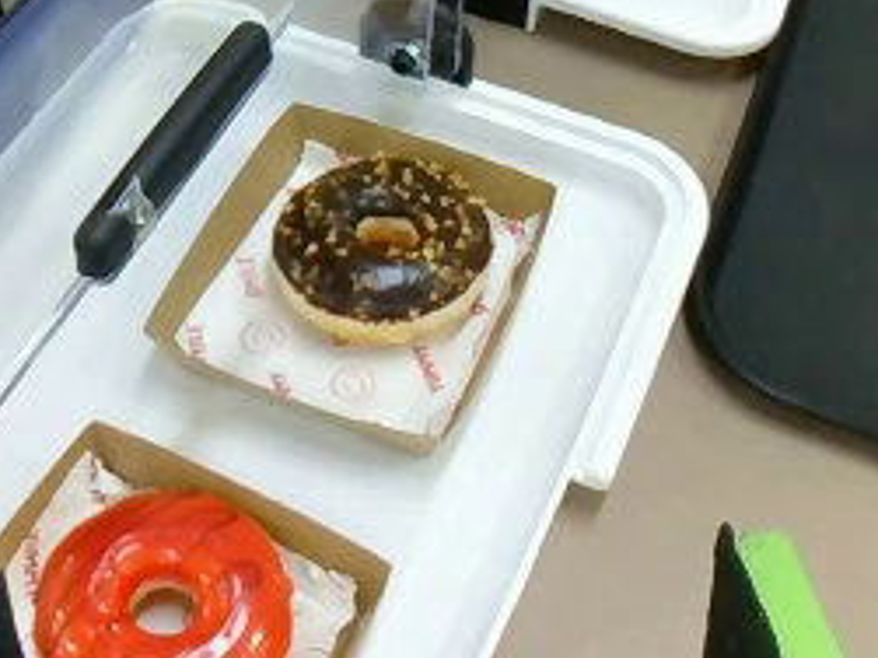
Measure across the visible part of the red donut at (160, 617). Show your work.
True size ≈ 8.8 cm
Edge pixels: (36, 617), (292, 617)
Size in the image = 292 - 36 = 256 px
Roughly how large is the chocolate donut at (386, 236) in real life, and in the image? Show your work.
True size ≈ 9.1 cm
Edge pixels: (274, 252), (491, 252)
Size in the image = 491 - 274 = 217 px
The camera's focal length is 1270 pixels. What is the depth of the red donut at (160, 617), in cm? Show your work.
Depth = focal length · true size / size in the image = 1270 · 8.8 / 256 = 43.7 cm
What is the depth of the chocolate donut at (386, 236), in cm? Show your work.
Depth = focal length · true size / size in the image = 1270 · 9.1 / 217 = 53.3 cm
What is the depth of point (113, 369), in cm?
52.9
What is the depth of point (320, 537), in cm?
44.0
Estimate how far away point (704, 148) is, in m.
0.599
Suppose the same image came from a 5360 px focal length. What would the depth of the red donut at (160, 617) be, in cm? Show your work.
Depth = focal length · true size / size in the image = 5360 · 8.8 / 256 = 184.3 cm
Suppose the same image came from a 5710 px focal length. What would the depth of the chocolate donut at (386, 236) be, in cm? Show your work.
Depth = focal length · true size / size in the image = 5710 · 9.1 / 217 = 239.5 cm
